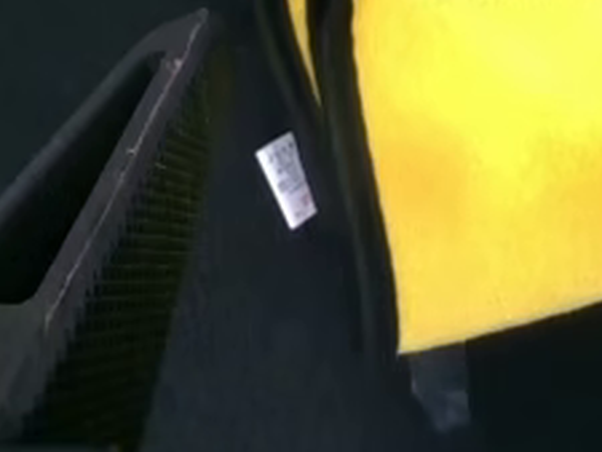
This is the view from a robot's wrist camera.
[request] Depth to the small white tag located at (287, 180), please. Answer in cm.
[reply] The distance from the camera to the small white tag located at (287, 180) is 24.7 centimeters.
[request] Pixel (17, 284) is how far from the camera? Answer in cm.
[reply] The distance from the camera to pixel (17, 284) is 9.7 centimeters.
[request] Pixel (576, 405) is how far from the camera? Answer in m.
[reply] Pixel (576, 405) has a depth from the camera of 0.248 meters.
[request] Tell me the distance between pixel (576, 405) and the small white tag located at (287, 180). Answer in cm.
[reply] The real-world distance between pixel (576, 405) and the small white tag located at (287, 180) is approximately 10.6 centimeters.
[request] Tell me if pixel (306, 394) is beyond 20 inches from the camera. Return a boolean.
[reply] false
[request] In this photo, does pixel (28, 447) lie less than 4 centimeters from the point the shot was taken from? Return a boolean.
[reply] false
